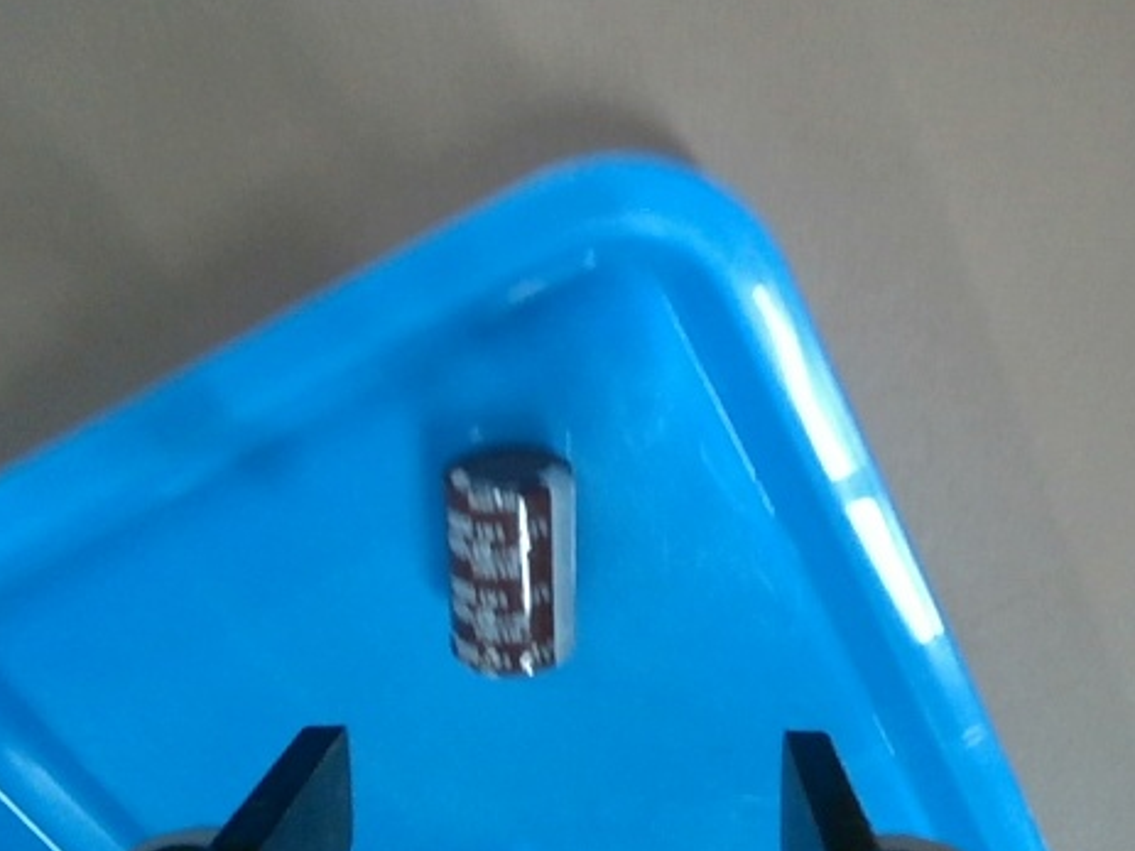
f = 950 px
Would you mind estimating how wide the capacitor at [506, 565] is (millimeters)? 29 millimetres
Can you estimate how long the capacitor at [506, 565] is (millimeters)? 53 millimetres
